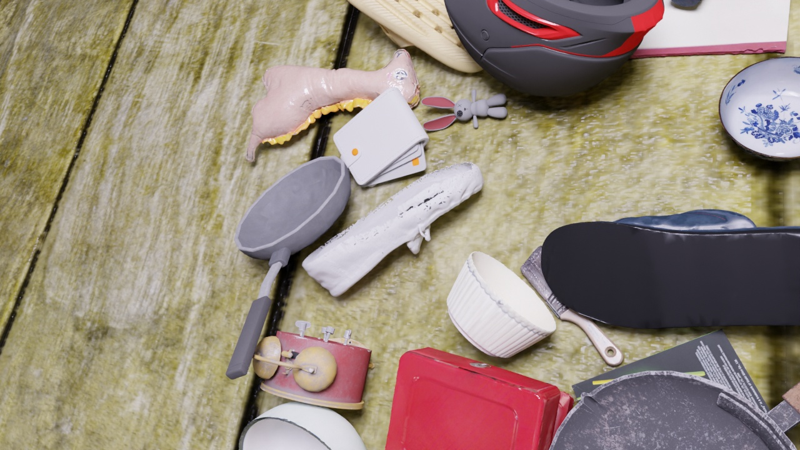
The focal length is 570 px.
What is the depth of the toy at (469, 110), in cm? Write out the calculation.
Edges: (422, 103), (506, 97)
True size ≈ 11.0 cm
Size in pixels = √((506 − 422)² + (103 − 97)²) = 84 px
Depth = focal length × true size / size in pixels = 570 × 11.0 / 84 = 74.6 cm
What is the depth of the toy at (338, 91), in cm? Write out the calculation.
Edges: (252, 118), (412, 62)
True size ≈ 24.9 cm
Size in pixels = √((412 − 252)² + (118 − 62)²) = 170 px
Depth = focal length × true size / size in pixels = 570 × 24.9 / 170 = 83.5 cm
